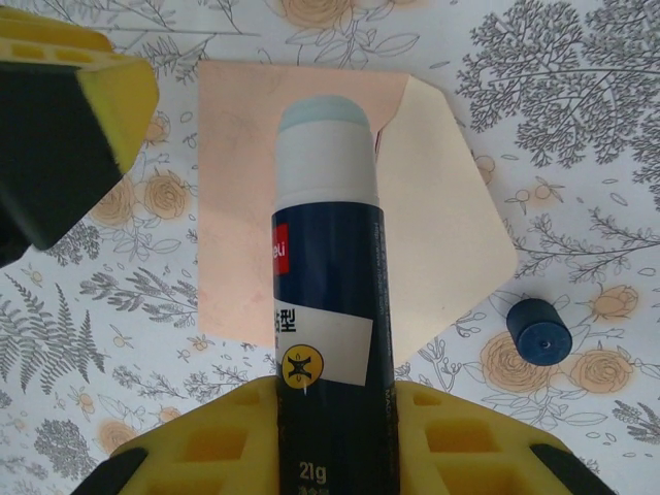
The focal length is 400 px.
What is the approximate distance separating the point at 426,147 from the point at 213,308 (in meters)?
0.16

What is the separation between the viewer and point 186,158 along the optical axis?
22.8cm

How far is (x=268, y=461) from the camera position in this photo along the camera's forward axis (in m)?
0.07

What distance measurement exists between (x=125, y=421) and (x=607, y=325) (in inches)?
12.77

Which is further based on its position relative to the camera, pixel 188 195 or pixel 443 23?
pixel 188 195

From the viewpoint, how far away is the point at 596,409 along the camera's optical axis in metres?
0.21

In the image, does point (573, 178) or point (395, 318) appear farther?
point (395, 318)

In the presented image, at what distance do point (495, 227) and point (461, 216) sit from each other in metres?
0.02

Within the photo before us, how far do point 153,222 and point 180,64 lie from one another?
0.09 m

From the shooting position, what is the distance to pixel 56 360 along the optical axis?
29.8 centimetres

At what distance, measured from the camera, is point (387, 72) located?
0.19m

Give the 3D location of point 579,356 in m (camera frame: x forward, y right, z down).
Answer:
(0.210, 0.129, 0.057)

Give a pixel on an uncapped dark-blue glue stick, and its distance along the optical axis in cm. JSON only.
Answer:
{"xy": [327, 258], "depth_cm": 7.7}

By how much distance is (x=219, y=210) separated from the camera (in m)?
0.23

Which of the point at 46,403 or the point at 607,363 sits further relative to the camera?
the point at 46,403

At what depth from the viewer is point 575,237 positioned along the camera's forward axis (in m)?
0.19

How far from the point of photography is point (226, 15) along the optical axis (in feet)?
0.66

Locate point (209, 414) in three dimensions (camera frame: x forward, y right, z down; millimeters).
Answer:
(75, -23, 31)
